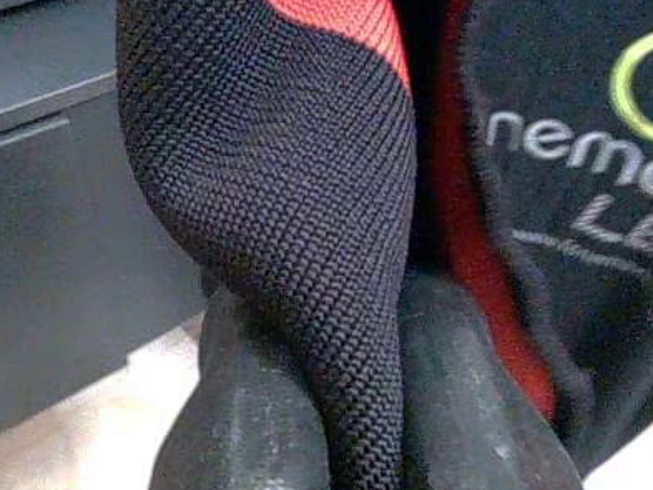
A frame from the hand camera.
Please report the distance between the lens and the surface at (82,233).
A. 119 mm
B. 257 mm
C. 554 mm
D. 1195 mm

C

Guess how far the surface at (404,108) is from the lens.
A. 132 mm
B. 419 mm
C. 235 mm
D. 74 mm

D

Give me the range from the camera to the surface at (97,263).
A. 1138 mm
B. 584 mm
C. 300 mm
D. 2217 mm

B

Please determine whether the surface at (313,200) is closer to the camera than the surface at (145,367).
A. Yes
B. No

A

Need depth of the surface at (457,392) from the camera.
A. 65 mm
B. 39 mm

A

